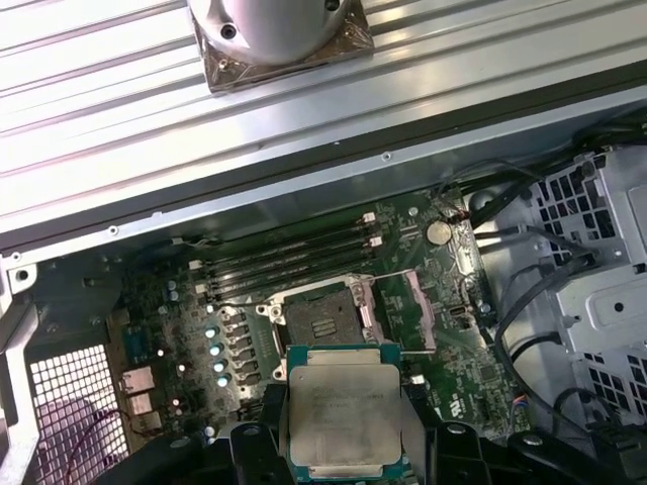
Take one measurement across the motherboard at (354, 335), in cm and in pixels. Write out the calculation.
Physical size ≈ 30.2 cm
Edge pixels: (123, 382), (492, 308)
Size in pixels = √((492 - 123)² + (382 - 308)²) = 376 px
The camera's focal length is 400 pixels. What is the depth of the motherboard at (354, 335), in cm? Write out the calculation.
Distance = focal length · physical size / size in pixels = 400 · 30.2 / 376 = 32.1 cm
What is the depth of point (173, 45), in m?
0.384
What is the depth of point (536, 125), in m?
0.194
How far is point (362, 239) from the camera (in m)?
0.336
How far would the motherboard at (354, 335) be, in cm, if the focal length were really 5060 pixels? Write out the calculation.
Distance = focal length · physical size / size in pixels = 5060 · 30.2 / 376 = 406.4 cm
